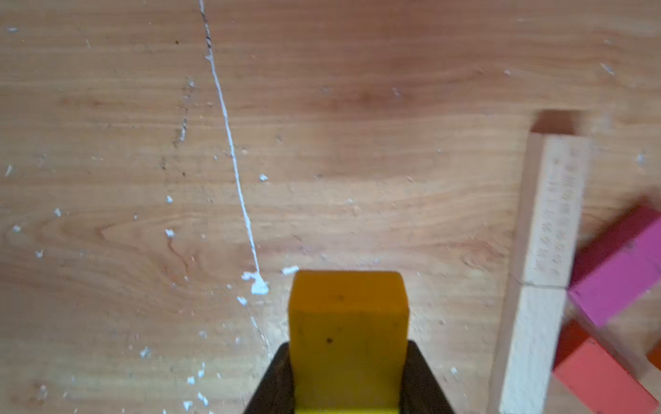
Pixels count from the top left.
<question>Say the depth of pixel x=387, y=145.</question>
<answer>16.8 cm</answer>
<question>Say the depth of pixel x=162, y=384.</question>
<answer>21.7 cm</answer>
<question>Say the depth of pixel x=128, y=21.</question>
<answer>16.3 cm</answer>
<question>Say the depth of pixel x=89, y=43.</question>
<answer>16.7 cm</answer>
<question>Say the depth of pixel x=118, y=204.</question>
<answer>18.8 cm</answer>
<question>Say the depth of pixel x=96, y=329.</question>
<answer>21.1 cm</answer>
